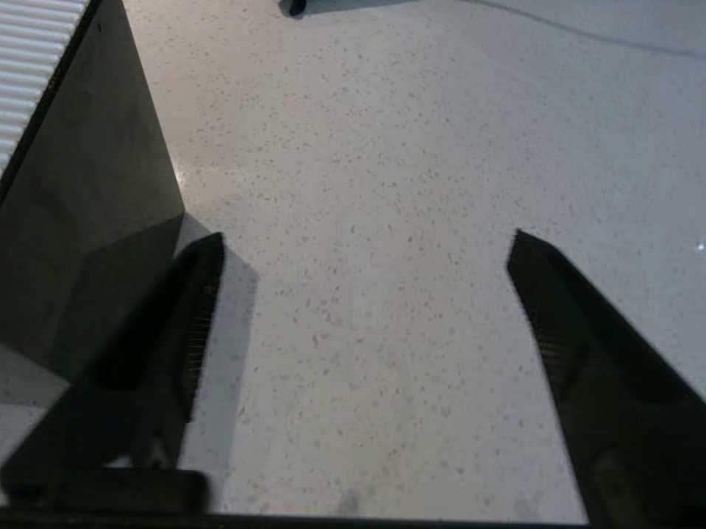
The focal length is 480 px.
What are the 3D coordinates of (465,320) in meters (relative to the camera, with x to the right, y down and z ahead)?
(0.067, 0.033, 0.284)

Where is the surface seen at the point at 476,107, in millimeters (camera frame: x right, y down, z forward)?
(95, -121, 370)

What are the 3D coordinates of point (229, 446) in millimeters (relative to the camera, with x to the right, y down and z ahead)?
(-62, 92, 236)

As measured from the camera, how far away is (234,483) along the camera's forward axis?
0.749ft

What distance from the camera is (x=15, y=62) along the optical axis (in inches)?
5.49

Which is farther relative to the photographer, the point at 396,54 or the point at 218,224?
the point at 396,54

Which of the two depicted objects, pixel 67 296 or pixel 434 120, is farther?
pixel 434 120

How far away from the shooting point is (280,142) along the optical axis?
331 millimetres

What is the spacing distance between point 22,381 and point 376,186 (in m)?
0.228

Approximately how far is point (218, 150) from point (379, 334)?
16.7cm

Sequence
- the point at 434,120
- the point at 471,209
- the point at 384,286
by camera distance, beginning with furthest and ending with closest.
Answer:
the point at 434,120, the point at 471,209, the point at 384,286

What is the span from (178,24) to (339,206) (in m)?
0.213

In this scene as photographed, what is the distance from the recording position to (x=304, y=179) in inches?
12.56

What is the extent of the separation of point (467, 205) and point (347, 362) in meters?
0.138

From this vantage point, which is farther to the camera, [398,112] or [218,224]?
[398,112]

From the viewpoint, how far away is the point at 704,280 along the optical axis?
318 mm

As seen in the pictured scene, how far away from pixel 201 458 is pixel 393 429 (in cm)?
9.8

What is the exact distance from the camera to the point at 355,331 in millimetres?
273

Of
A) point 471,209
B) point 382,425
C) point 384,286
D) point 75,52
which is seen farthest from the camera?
point 471,209

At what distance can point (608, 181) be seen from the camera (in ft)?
1.147

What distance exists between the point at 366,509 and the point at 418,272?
13.6cm

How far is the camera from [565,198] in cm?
33.7

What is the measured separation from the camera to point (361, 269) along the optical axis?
29.2cm
